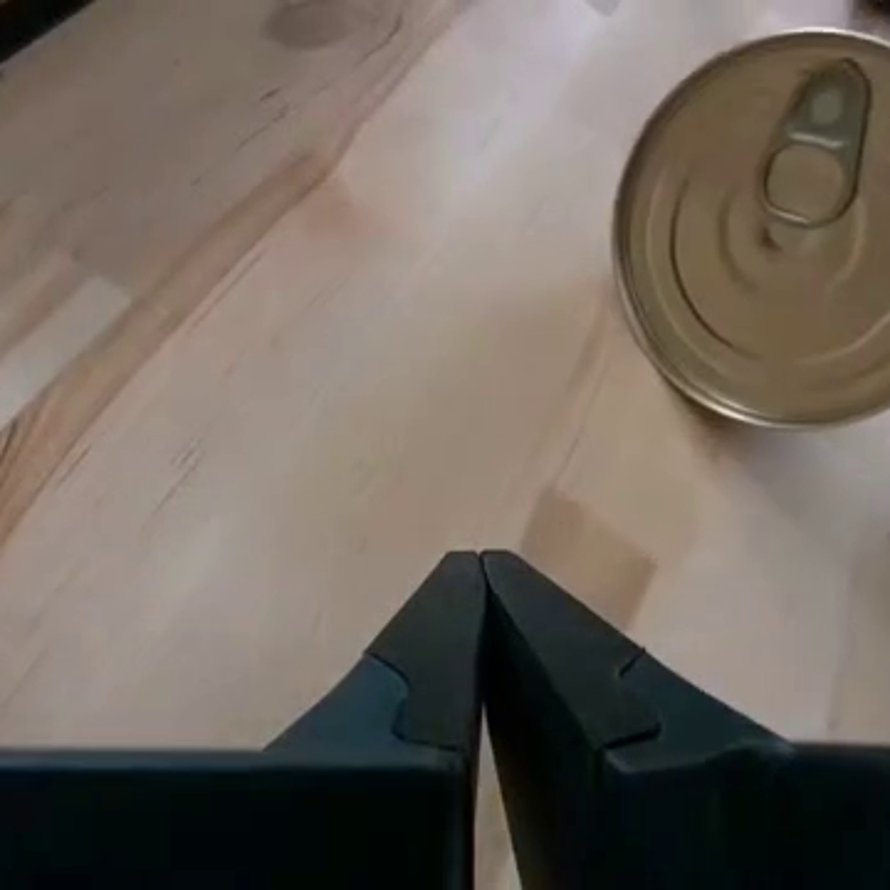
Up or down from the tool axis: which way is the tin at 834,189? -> up
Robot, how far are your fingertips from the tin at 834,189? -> 0.119 m
